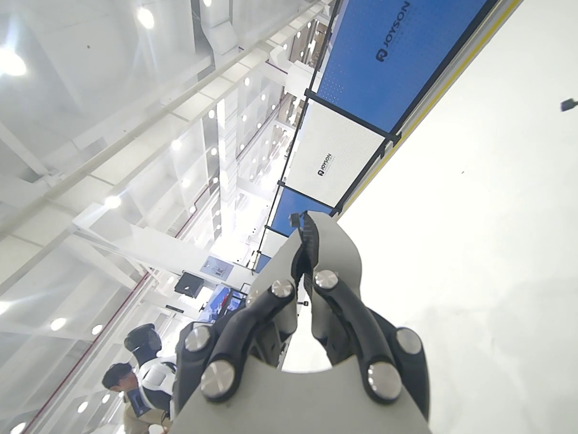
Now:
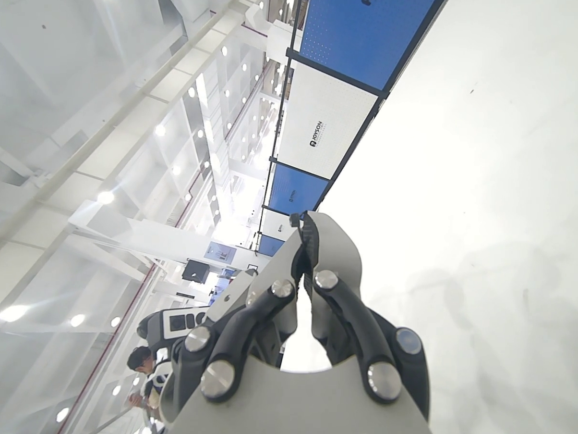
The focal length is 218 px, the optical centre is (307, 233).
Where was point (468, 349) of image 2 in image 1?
[449, 381]
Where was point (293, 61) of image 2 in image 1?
[310, 99]
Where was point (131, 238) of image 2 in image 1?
[130, 244]
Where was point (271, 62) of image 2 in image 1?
[288, 95]
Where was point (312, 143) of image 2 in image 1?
[320, 173]
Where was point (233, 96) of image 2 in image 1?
[249, 121]
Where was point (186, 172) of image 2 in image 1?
[194, 186]
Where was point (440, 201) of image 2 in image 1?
[433, 255]
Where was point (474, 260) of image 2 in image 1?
[457, 308]
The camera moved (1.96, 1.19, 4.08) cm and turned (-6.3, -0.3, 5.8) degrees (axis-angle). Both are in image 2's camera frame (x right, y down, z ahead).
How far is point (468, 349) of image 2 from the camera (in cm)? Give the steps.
Match in image 1: (449, 381)
Lens distortion: small
Without the rotation = (449, 381) rotated by (6.3, 0.3, -5.8) degrees = (454, 335)
Shift in x = 454 − 468 = -14 px
Pixels from centre = 454 − 307 = 147 px
Depth = (focal length × move right − pixels from centre × move ahead) / shift = (218 × 1.96 − 147 × 4.08) / (-14) = (427.28 − 599.76) / (-14) = -172.48 / (-14) = 12.3 cm
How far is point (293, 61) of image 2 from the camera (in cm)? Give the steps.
Match in image 1: (310, 99)
Lens distortion: small
Without the rotation = (310, 99) rotated by (6.3, 0.3, -5.8) degrees = (296, 64)
Shift in x = 296 − 293 = 3 px, too small to triangulate
Depth ≈ 210.4 cm
